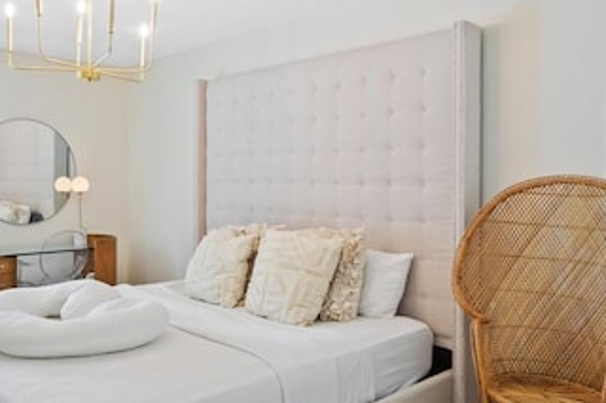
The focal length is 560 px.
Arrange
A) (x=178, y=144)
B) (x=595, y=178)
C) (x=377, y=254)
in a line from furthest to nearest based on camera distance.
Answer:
(x=178, y=144) > (x=377, y=254) > (x=595, y=178)

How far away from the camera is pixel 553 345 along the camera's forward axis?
2.78m

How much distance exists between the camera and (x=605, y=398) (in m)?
2.32

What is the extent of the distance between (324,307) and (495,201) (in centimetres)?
99

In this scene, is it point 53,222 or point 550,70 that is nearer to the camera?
point 550,70

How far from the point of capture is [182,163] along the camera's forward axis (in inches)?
182

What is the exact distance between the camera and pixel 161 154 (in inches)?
190

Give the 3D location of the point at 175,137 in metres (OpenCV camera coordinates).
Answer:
(-1.12, -0.56, 4.69)

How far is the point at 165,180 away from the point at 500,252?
296 cm

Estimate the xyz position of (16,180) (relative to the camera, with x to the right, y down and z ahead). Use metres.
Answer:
(-2.41, -0.17, 4.40)

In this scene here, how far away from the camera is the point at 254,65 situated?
4.09m

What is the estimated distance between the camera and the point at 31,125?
4.47 m

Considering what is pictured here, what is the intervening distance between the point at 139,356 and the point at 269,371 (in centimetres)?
53

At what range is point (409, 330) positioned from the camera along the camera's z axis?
2878 millimetres

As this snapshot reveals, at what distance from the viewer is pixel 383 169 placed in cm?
324

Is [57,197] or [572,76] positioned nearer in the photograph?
[572,76]

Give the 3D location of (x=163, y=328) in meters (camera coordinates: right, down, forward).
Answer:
(-0.62, 0.56, 2.43)

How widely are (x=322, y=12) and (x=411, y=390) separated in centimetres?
233

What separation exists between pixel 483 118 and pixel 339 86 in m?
0.86

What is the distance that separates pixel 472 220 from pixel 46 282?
3.18 metres

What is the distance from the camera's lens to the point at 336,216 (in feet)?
11.4

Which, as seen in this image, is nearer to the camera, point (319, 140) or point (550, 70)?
point (550, 70)

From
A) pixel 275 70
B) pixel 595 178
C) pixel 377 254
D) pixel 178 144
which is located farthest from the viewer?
pixel 178 144
